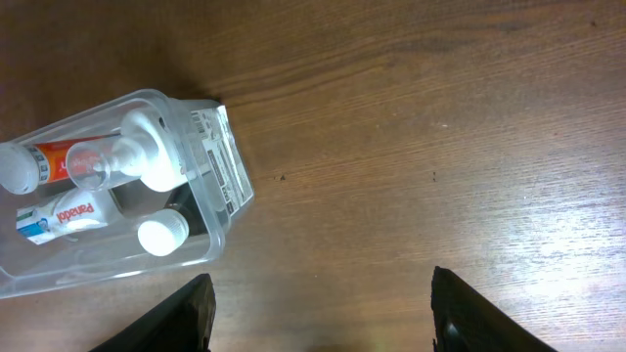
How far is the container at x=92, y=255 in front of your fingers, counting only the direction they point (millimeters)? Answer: 252mm
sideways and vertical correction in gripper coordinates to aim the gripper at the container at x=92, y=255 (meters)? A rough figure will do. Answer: left: 0.28m, down: 0.19m
